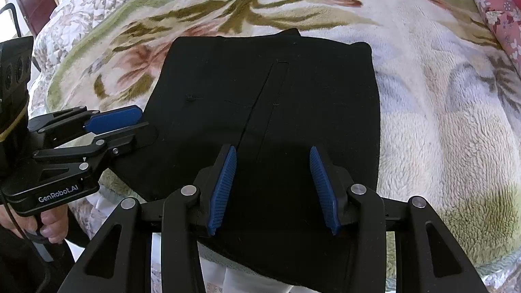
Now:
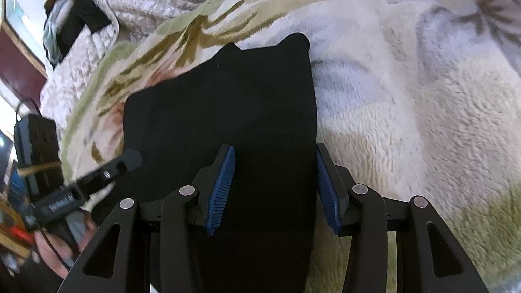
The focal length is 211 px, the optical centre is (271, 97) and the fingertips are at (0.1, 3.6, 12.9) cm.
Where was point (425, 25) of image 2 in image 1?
[457, 73]
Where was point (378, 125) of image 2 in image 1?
[417, 129]
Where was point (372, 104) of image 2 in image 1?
[413, 114]
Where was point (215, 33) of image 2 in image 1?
[268, 16]
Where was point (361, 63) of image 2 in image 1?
[406, 84]
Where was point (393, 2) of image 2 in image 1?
[436, 48]
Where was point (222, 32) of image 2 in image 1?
[277, 17]
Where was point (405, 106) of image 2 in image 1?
[433, 123]
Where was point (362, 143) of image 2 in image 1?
[407, 137]
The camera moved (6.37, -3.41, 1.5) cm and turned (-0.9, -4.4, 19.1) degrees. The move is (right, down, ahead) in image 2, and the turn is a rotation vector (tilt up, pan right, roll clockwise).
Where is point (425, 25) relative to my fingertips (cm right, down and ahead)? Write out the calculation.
In image 1: (457, 73)
Lens distortion: too large to triangulate
Estimated depth ≈ 11.5 cm
Right of the camera ≈ 11.1 cm
Down from the camera ≈ -5.2 cm
From the fingertips = (right, down, depth) - fingertips = (11.1, -5.2, 11.5) - (0.1, 3.6, 12.9) = (11.0, -8.8, -1.4) cm
Between the fingers? no
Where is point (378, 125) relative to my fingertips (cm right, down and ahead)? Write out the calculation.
In image 1: (417, 129)
Lens distortion: too large to triangulate
Estimated depth ≈ 11.3 cm
Right of the camera ≈ 6.4 cm
Down from the camera ≈ 1.7 cm
From the fingertips = (right, down, depth) - fingertips = (6.4, 1.7, 11.3) - (0.1, 3.6, 12.9) = (6.3, -1.9, -1.6) cm
Between the fingers? no
